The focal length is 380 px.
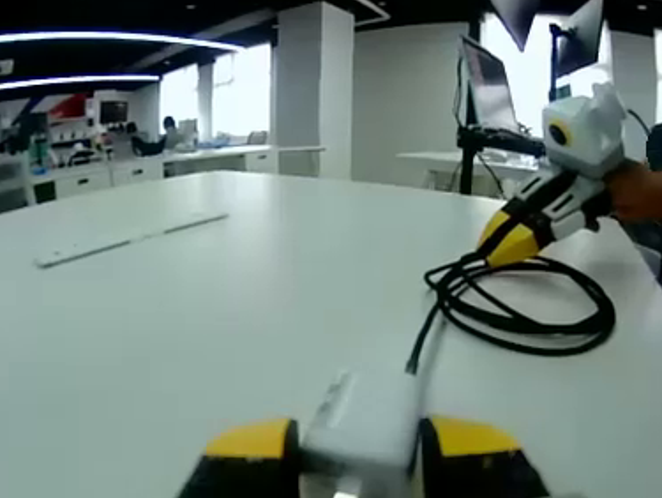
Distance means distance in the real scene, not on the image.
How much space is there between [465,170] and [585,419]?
937mm

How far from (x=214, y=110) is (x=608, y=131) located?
6.815 m

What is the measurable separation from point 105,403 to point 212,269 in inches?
7.88

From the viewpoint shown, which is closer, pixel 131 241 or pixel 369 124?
pixel 131 241

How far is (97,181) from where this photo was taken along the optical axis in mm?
2059

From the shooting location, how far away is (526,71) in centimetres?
376.0

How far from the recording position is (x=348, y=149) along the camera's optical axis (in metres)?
4.839

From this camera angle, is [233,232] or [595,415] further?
[233,232]

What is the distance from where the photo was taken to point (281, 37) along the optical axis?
429.4cm

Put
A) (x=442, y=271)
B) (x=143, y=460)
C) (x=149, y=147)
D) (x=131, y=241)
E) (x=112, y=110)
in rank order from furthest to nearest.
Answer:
(x=112, y=110)
(x=149, y=147)
(x=131, y=241)
(x=442, y=271)
(x=143, y=460)

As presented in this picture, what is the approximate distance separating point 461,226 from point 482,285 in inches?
8.69

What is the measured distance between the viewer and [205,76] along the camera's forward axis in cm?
601.9

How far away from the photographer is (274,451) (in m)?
0.087

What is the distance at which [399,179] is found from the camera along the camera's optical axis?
5.298 metres

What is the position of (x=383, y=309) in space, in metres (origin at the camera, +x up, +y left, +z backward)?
(-0.044, -0.038, -0.263)

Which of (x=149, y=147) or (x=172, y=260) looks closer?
(x=172, y=260)

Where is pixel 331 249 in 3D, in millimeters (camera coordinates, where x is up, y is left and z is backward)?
(-1, 0, -405)

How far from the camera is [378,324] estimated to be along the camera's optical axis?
0.799ft

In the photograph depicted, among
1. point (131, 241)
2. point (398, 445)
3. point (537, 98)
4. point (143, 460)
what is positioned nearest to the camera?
point (398, 445)

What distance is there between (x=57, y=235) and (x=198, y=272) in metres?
0.328

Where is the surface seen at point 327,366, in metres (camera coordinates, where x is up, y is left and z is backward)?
(-0.064, 0.002, -0.197)

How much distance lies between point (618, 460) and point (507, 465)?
0.319ft

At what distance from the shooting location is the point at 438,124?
4.787 meters
